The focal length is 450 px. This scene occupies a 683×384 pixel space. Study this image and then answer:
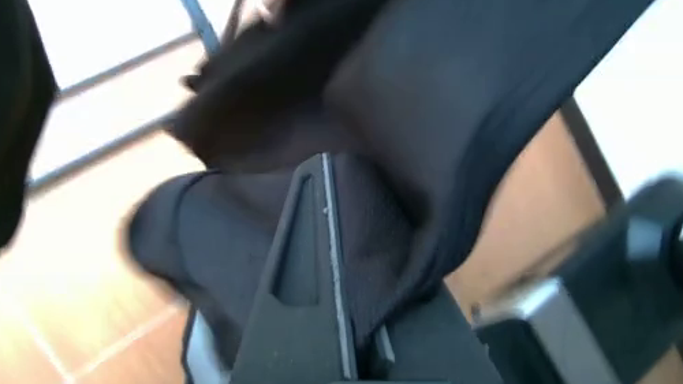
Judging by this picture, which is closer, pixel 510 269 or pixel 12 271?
pixel 12 271

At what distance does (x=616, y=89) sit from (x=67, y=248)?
1563 millimetres

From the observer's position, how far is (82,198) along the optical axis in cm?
98.5

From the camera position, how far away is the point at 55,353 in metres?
0.961

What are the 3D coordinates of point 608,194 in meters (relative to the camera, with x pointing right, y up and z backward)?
(0.903, -0.009, -1.568)

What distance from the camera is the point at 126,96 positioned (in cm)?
104.5

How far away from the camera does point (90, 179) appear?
995mm

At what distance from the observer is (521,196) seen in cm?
147.5

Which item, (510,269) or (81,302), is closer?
(81,302)

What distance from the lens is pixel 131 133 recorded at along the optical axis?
3.459 ft

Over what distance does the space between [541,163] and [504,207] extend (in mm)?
212

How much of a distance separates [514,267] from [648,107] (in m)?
0.597

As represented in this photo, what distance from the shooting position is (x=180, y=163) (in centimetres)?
107.6

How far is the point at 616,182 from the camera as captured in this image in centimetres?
154.1

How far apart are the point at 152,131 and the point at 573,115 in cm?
131.0

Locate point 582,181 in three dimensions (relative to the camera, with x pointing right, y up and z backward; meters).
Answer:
(0.821, 0.037, -1.575)

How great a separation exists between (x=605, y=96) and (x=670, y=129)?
0.622 ft

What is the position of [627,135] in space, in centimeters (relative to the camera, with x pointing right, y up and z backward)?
(87.9, 17.3, -142.8)

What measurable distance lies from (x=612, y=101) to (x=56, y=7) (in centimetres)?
156.7

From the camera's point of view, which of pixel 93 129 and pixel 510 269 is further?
pixel 510 269

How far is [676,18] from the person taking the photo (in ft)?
3.744
